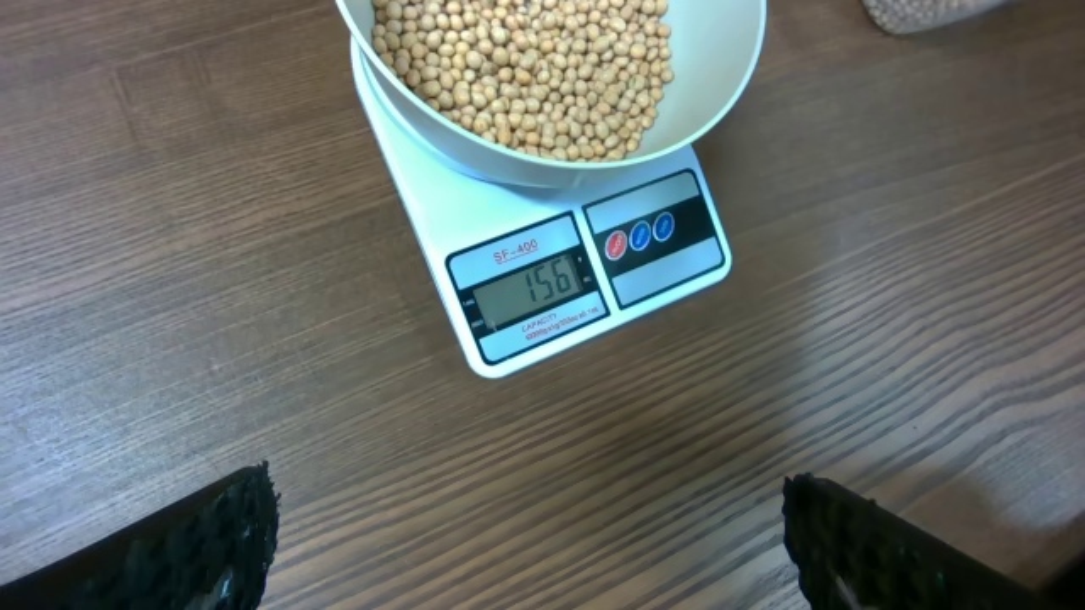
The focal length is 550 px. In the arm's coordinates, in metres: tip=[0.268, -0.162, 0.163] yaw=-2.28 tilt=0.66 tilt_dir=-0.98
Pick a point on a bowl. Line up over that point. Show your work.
Bowl: at (717, 26)
Where the gripper would land: (466, 440)
Gap right in the image ≈ 0.096 m
Gap up in the image ≈ 0.180 m
Image right, in the arm's axes = (cos(yaw), sin(yaw)) = (cos(-2.28), sin(-2.28)) = (-0.651, -0.759)
Image up, in the arm's axes = (-sin(yaw), cos(yaw)) = (0.759, -0.651)
Move = gap right × image right + gap up × image up = 0.096 × (-0.651, -0.759) + 0.180 × (0.759, -0.651) = (0.074, -0.190) m
New position = tip + move = (0.268, -0.162) + (0.074, -0.190) = (0.342, -0.352) m
Distance to move = √(0.074² + (-0.190)²) = 0.204 m
Lined up before moving (within 0.02 m)? 0.204 ≥ 0.02, so no
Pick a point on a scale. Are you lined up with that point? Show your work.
Scale: at (555, 261)
Where the gripper would land: (466, 440)
Gap right in the image ≈ 0.038 m
Gap up in the image ≈ 0.085 m
Image right, in the arm's axes = (cos(yaw), sin(yaw)) = (cos(-2.28), sin(-2.28)) = (-0.651, -0.759)
Image up, in the arm's axes = (-sin(yaw), cos(yaw)) = (0.759, -0.651)
Move = gap right × image right + gap up × image up = 0.038 × (-0.651, -0.759) + 0.085 × (0.759, -0.651) = (0.040, -0.084) m
New position = tip + move = (0.268, -0.162) + (0.040, -0.084) = (0.308, -0.246) m
Distance to move = √(0.040² + (-0.084)²) = 0.093 m
Lined up (within 0.02 m)? 0.093 ≥ 0.02, so no
